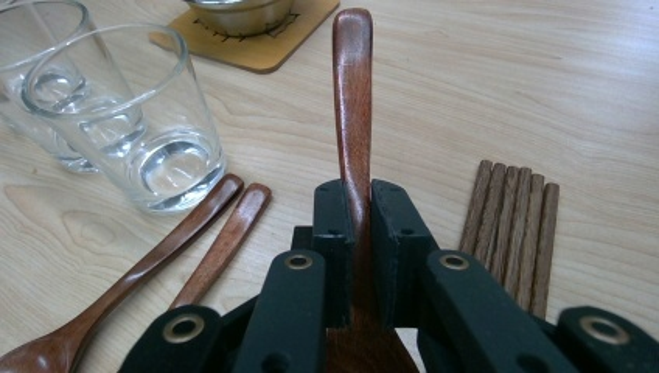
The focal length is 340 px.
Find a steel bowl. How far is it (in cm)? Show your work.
Position in the image: (237, 17)
Opposite edges: (199, 17), (285, 17)
Size in pixels = 285 - 199 = 86 px
True size ≈ 7.6 cm
Distance = focal length × true size / size in pixels = 340 × 7.6 / 86 = 30.0 cm
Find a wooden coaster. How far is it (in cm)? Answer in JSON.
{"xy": [257, 53], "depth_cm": 29.5}
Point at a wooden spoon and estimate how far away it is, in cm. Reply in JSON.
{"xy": [52, 353], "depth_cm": 15.2}
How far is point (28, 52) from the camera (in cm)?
21.8
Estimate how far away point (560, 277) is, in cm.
17.1
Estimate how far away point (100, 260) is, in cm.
19.1
